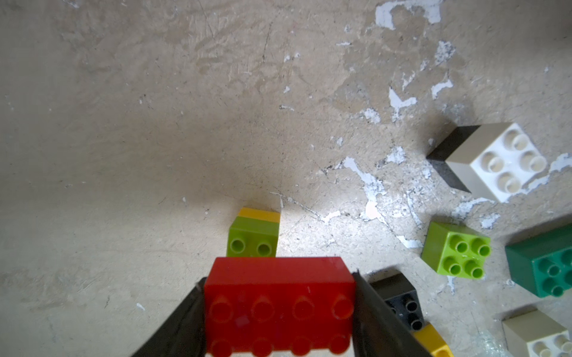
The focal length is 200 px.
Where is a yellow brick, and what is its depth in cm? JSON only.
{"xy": [267, 216], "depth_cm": 15.0}
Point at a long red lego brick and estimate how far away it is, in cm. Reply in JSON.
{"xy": [278, 304], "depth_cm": 7.9}
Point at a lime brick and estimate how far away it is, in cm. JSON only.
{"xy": [455, 253], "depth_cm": 14.5}
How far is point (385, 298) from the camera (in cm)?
15.1
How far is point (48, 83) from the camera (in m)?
0.150
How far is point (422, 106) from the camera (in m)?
0.148
